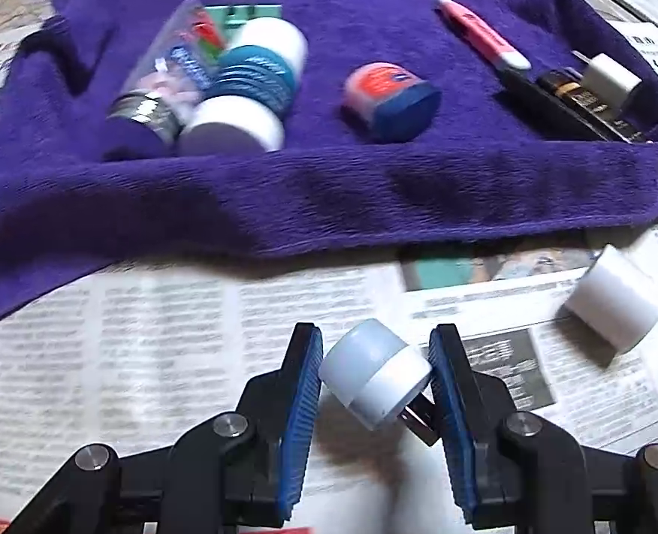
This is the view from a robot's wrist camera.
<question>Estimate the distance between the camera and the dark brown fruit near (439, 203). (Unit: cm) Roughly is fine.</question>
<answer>The camera can't see the dark brown fruit from here.</answer>
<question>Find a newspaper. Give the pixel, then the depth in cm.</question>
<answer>(80, 374), 13 cm</answer>
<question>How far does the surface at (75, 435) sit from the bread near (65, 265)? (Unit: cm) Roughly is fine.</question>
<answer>I don't see the bread anywhere in the frame.</answer>
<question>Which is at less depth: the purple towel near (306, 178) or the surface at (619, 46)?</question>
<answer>the purple towel near (306, 178)</answer>
